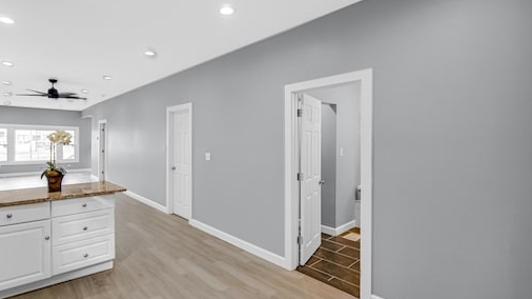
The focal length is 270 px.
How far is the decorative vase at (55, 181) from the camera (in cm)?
281.8
